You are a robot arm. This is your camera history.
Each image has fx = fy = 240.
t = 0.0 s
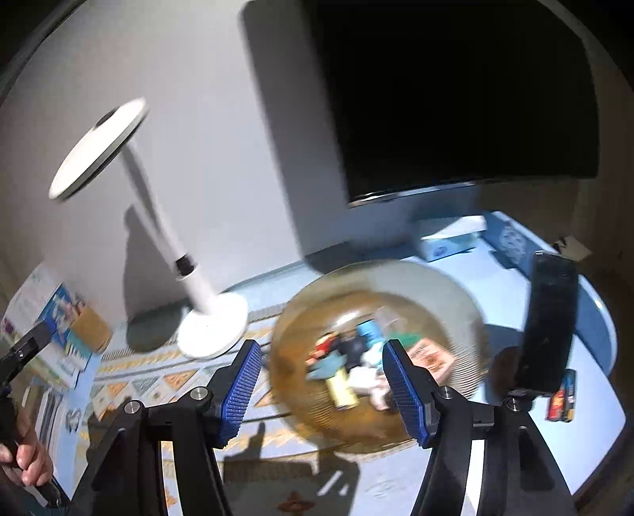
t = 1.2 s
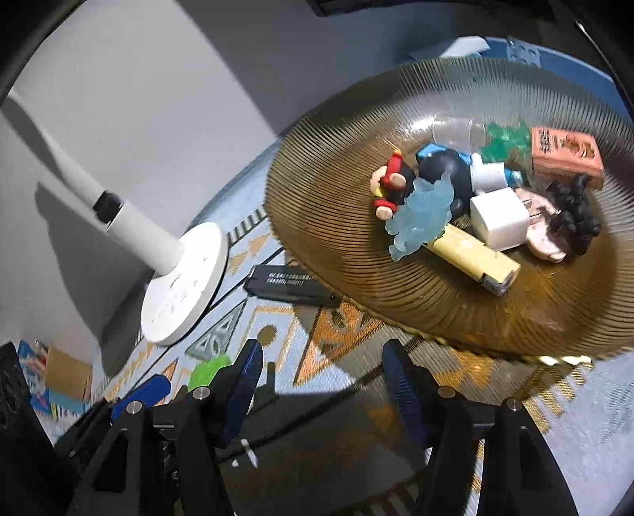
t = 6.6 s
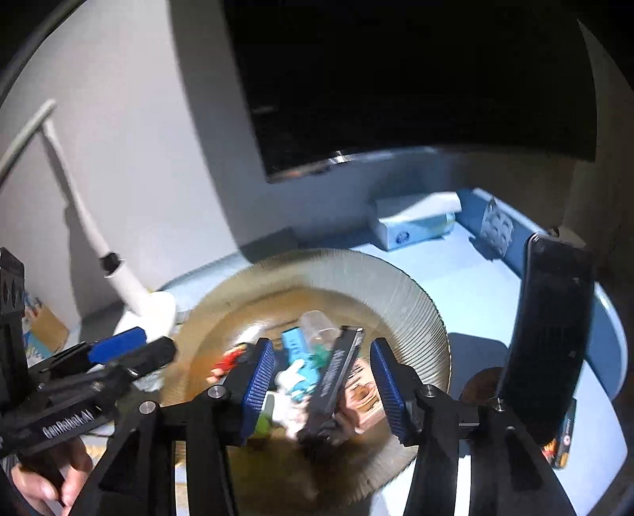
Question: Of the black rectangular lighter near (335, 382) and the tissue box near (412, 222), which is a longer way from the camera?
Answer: the tissue box

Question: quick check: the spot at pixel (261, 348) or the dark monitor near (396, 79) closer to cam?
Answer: the spot at pixel (261, 348)

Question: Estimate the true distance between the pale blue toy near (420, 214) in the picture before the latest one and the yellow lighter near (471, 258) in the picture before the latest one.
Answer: 3.4 centimetres

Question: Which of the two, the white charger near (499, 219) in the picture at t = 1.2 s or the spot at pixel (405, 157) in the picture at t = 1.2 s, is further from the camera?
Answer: the spot at pixel (405, 157) in the picture at t = 1.2 s

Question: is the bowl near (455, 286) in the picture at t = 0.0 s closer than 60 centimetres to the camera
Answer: yes

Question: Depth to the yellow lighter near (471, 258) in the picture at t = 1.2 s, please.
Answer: 10.3 centimetres

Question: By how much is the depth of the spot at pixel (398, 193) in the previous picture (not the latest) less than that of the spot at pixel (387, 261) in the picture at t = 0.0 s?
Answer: 24.7 centimetres

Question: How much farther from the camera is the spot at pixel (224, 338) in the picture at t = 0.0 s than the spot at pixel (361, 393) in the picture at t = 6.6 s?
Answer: 20.9 centimetres

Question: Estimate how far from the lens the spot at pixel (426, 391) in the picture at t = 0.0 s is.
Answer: 7.6 centimetres

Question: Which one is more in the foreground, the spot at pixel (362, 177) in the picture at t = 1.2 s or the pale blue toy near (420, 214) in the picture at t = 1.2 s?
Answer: the pale blue toy near (420, 214) in the picture at t = 1.2 s

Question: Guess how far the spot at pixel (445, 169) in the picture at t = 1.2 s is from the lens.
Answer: 12.2 centimetres

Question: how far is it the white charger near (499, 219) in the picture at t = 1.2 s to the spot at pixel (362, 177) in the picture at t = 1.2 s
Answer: 11.2 centimetres

